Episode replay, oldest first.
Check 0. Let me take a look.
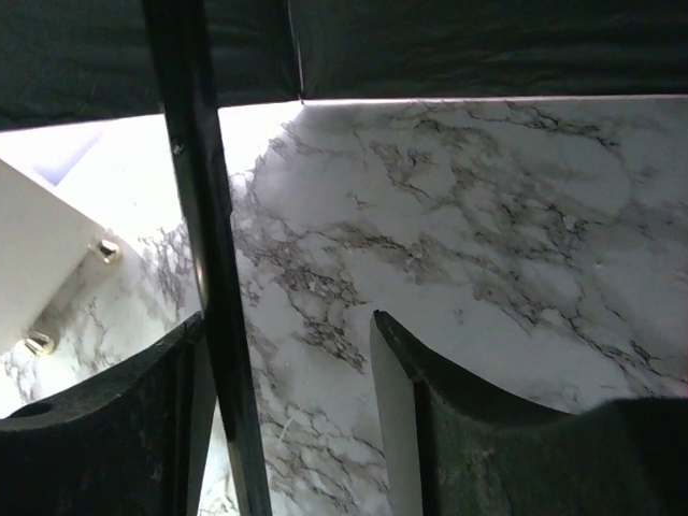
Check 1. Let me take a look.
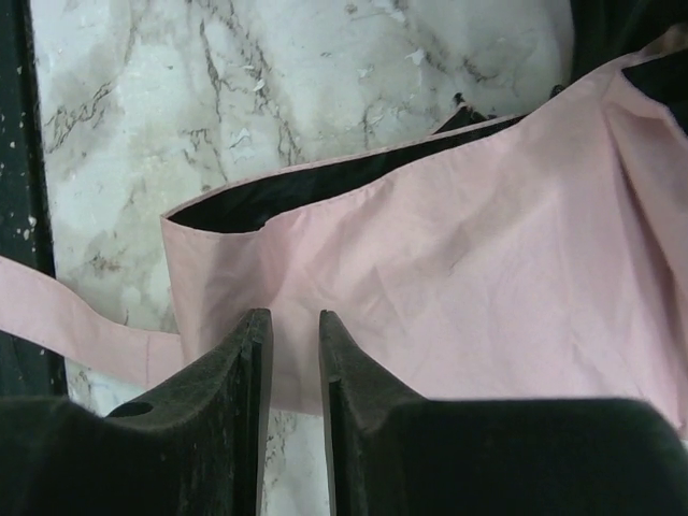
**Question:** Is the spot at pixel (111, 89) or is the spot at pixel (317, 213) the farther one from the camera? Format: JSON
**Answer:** {"estimate": "spot at pixel (111, 89)"}

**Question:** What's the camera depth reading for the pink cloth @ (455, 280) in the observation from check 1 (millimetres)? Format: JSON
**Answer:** {"estimate_mm": 163}

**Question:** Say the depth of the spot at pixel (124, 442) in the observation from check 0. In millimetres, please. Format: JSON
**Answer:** {"estimate_mm": 68}

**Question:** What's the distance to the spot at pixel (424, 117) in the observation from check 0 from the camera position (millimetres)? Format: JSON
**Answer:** {"estimate_mm": 442}

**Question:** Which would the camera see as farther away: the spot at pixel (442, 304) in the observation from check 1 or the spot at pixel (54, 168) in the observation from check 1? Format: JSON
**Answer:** {"estimate": "spot at pixel (54, 168) in the observation from check 1"}

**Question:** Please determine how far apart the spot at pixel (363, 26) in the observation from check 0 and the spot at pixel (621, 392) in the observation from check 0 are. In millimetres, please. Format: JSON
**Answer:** {"estimate_mm": 336}

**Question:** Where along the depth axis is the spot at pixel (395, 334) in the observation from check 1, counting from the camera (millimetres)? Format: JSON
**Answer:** {"estimate_mm": 161}

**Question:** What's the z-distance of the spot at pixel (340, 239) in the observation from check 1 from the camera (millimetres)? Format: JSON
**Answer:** {"estimate_mm": 160}

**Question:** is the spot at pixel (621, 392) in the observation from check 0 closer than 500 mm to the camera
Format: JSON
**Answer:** {"estimate": true}

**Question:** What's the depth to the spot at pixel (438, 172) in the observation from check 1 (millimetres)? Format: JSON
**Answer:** {"estimate_mm": 163}

